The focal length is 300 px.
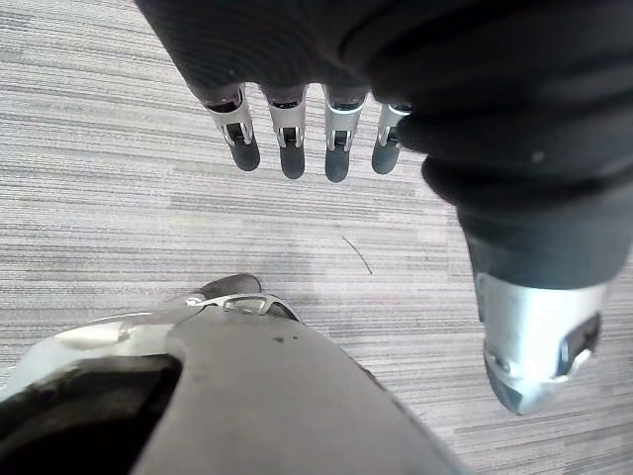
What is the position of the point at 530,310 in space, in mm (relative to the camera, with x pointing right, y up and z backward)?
(51, -16, -76)

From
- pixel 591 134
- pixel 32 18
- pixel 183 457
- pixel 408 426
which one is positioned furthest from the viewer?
pixel 32 18

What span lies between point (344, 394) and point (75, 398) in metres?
0.073

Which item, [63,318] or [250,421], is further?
[63,318]

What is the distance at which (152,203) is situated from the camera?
1.619 ft

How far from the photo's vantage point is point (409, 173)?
0.607 meters

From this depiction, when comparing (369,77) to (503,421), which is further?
(503,421)

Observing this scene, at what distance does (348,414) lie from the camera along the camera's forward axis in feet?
0.288

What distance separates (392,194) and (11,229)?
2.066 ft

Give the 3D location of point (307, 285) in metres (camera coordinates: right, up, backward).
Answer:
(-0.033, -0.071, -0.543)

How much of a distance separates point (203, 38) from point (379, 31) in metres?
0.049

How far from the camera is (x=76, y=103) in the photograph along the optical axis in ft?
1.548

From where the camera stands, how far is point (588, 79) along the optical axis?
45 millimetres

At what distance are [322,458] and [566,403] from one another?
0.868 meters

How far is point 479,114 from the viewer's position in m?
0.057

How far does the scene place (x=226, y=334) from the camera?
111mm

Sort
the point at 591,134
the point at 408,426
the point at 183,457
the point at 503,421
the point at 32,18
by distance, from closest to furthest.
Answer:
1. the point at 591,134
2. the point at 183,457
3. the point at 408,426
4. the point at 32,18
5. the point at 503,421

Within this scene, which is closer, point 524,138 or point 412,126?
point 524,138

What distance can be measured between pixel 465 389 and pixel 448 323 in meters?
0.138

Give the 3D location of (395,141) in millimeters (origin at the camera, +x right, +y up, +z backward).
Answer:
(35, 53, -151)

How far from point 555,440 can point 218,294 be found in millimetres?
790

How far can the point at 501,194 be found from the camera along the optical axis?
6.1 cm

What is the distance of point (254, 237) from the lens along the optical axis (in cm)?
52.7
